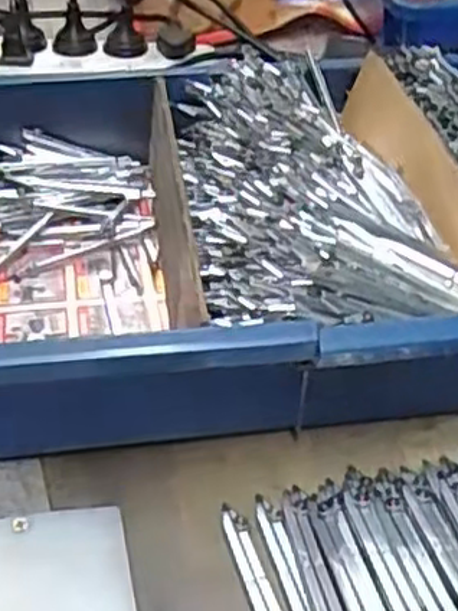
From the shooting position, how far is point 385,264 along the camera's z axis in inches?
16.92

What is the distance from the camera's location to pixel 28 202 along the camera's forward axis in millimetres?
559

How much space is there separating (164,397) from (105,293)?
5.53 inches

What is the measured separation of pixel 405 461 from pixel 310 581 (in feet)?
0.29

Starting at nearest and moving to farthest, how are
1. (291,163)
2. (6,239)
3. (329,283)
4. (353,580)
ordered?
(353,580) → (329,283) → (291,163) → (6,239)

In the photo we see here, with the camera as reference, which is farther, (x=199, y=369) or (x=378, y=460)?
(x=378, y=460)

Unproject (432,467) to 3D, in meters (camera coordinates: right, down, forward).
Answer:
(0.096, 0.076, 0.416)

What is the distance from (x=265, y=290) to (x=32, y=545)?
155mm

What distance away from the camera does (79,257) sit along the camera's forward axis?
1.746ft

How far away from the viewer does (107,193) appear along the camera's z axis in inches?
22.63

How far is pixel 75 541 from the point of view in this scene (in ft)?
1.24

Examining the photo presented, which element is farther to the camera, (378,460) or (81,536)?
(378,460)

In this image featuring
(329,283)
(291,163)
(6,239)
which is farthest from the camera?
(6,239)

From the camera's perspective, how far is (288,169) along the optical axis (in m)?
0.47

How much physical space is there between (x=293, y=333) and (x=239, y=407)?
5.1 centimetres

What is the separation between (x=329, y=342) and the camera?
0.39m

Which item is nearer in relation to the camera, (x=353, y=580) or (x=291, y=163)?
(x=353, y=580)

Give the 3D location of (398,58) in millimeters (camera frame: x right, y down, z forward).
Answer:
(109, -159, 568)

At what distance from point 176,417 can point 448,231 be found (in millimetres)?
181

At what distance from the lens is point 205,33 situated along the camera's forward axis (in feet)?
2.47

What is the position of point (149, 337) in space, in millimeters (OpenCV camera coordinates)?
(-34, 14, 378)

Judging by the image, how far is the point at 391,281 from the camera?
42.6 cm

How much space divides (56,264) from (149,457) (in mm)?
154
